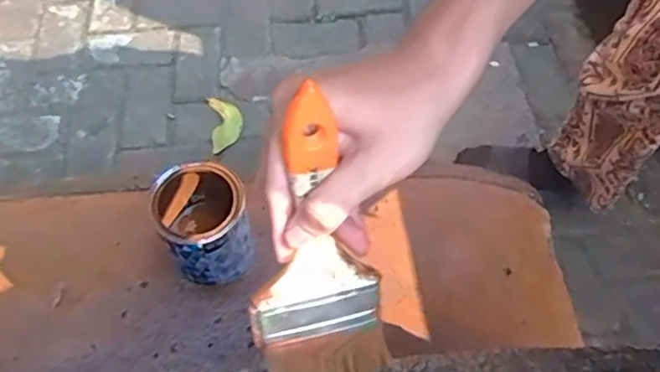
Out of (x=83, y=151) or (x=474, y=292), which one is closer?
(x=474, y=292)

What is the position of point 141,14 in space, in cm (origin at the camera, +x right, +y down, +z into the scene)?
(-44.8, -40.8, 150.5)

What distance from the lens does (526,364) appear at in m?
0.41

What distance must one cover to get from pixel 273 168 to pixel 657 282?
1005 millimetres

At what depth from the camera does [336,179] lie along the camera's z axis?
304 millimetres

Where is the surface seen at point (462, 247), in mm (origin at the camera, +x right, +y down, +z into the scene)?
(174, 81, 826)

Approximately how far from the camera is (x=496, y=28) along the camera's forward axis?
31.6cm

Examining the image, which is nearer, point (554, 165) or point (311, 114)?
point (311, 114)

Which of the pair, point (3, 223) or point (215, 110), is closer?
point (3, 223)

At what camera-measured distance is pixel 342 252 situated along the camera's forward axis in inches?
13.49

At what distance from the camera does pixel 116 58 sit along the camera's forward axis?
4.747ft

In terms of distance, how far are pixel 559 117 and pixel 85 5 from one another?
1.11 m

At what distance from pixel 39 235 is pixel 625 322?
0.89 m

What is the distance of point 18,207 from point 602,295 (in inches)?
36.40

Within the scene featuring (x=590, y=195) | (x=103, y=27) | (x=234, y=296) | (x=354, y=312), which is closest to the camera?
(x=354, y=312)

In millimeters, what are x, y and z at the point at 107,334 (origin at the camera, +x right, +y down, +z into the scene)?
(-264, 176, 748)

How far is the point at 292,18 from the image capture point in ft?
4.98

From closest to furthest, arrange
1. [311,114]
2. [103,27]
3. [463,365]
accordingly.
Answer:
[311,114]
[463,365]
[103,27]

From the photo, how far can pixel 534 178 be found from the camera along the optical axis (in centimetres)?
117.0

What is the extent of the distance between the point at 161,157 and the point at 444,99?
1.08 metres

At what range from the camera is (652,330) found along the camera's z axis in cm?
101.7

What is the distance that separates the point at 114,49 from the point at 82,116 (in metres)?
0.19

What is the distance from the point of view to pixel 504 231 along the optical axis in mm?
835
